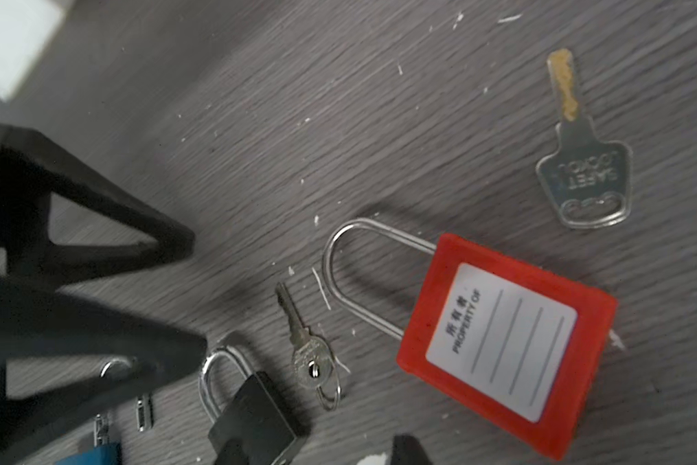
1. Which half of the photo, left or right, would you crop off to get rid of the larger silver key at 586,165?
right
2. If the image were mistakenly rotated a full 360 degrees, which side of centre would the red padlock at 507,342 land on, left or right?
right
3. If you push the red padlock at 507,342 sideways from its right side, as seen from the camera, does it move away from the gripper or toward the gripper?
toward the gripper
4. Of right or left, which half of the picture lacks the larger silver key at 586,165?
left
